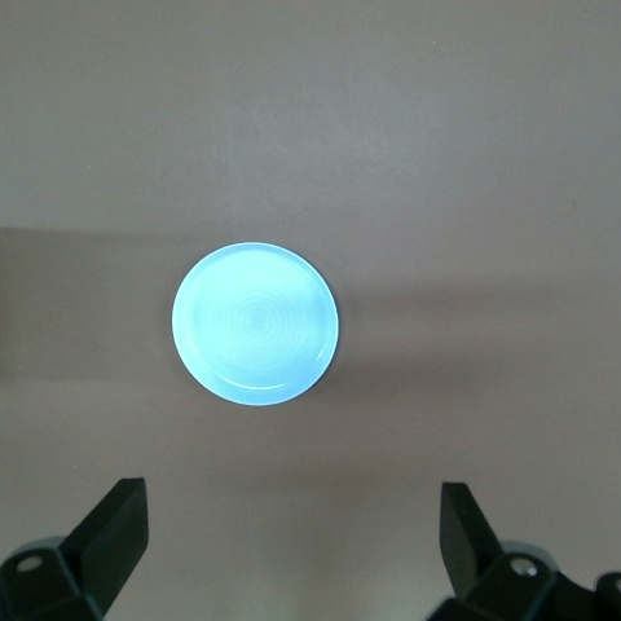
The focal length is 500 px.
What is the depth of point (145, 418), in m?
0.60
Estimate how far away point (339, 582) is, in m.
0.64
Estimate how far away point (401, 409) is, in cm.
58.7
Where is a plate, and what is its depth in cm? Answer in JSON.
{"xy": [255, 311], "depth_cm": 57.0}
